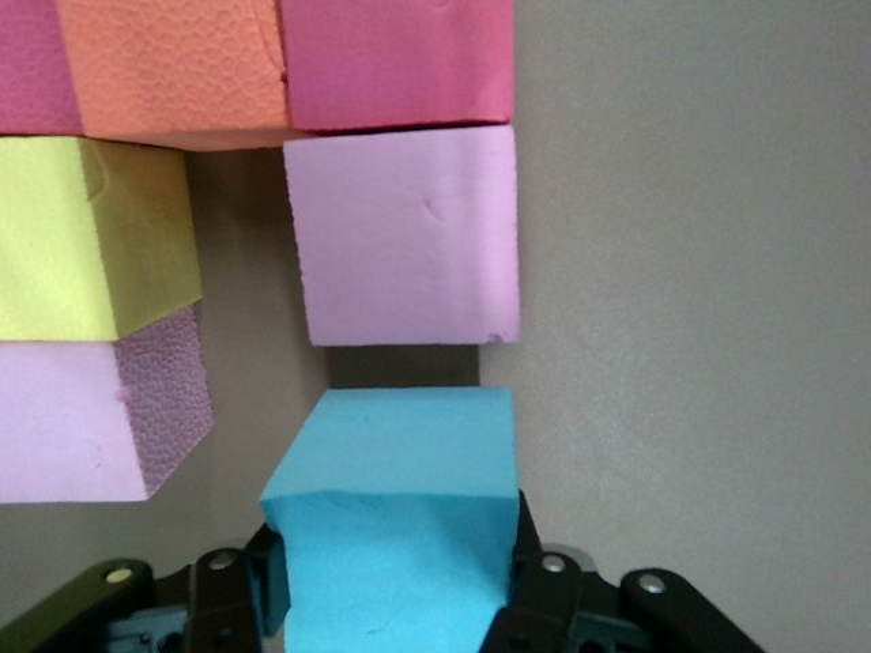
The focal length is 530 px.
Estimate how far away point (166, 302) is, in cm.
19.1
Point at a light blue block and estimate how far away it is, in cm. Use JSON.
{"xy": [391, 495], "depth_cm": 12.1}
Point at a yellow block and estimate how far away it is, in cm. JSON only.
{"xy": [98, 250], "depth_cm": 15.4}
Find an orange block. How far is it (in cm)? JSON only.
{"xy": [185, 75], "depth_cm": 13.9}
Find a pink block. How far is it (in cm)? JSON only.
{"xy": [406, 214], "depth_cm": 14.5}
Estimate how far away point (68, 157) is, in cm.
14.6
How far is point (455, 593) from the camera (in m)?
0.128
